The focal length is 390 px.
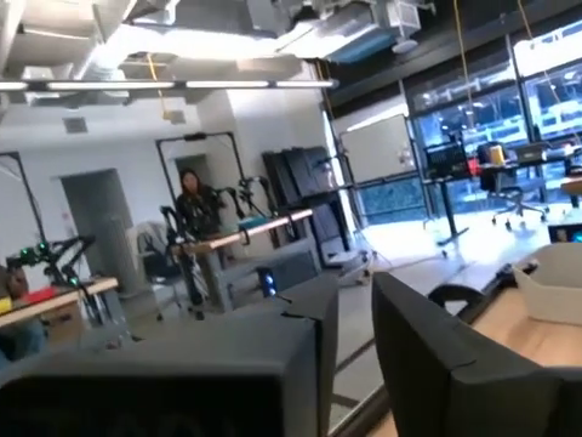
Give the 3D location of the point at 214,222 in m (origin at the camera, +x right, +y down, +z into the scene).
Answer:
(-0.687, 0.039, 3.599)

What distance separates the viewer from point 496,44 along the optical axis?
3.867 metres

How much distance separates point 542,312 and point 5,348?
2976mm

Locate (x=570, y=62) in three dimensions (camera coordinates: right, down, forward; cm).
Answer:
(256.2, -143.0, 342.6)

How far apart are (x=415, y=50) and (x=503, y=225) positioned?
2224 millimetres

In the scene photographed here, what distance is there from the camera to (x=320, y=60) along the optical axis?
5126 mm

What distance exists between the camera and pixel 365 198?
507.5 centimetres

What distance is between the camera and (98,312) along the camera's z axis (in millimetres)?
2657

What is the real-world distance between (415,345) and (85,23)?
427.0 centimetres

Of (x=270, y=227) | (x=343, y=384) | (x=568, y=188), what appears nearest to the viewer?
(x=568, y=188)

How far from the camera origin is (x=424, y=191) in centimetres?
447.2

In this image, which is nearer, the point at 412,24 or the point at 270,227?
the point at 270,227

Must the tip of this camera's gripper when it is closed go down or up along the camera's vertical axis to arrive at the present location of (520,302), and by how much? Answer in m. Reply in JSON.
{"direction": "down", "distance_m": 0.121}

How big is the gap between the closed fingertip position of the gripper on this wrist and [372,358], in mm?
2338

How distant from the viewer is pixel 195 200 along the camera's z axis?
11.681 ft

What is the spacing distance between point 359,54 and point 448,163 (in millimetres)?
1859

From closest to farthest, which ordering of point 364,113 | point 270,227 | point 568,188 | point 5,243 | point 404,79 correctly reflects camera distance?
1. point 568,188
2. point 270,227
3. point 5,243
4. point 404,79
5. point 364,113

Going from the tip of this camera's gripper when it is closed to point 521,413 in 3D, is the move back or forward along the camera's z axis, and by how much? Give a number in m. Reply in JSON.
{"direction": "back", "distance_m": 0.070}

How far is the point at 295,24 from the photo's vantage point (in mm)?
3805

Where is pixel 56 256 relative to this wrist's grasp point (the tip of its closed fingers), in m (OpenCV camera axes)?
(-1.711, 0.258, 2.827)

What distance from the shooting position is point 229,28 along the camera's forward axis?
355.8 centimetres

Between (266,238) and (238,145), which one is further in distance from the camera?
(238,145)

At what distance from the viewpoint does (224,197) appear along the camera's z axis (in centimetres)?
385.0

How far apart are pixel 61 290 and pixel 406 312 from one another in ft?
9.184

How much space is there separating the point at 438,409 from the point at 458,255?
149.91 inches

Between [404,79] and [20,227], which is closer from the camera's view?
[20,227]

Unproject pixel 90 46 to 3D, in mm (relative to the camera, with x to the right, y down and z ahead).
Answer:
(-1826, -1566, 3696)
